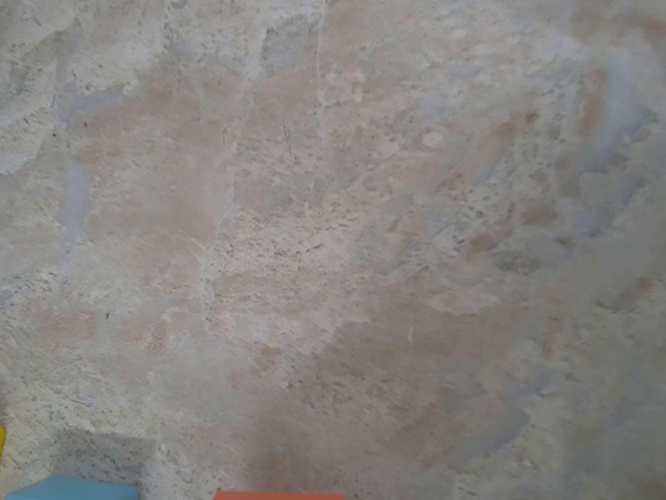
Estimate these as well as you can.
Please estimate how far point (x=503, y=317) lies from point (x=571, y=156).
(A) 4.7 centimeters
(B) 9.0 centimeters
A
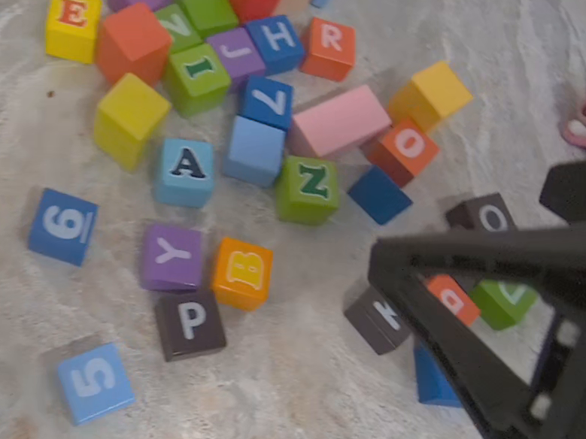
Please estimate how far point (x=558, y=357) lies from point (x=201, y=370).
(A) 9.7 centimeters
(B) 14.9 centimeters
B
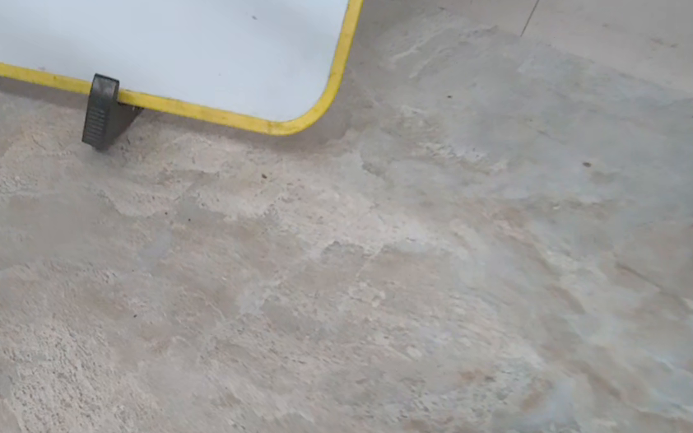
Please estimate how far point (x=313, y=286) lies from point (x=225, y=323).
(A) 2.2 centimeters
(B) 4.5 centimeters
B
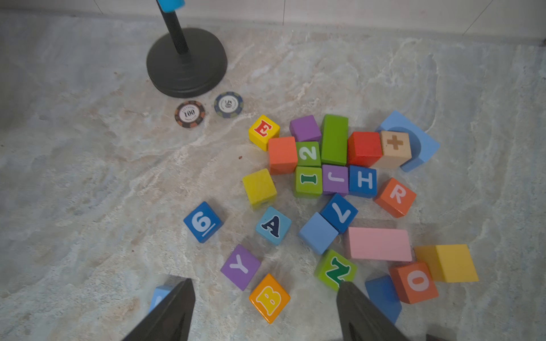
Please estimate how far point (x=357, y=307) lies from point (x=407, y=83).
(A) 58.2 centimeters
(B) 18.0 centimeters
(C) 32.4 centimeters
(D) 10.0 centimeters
C
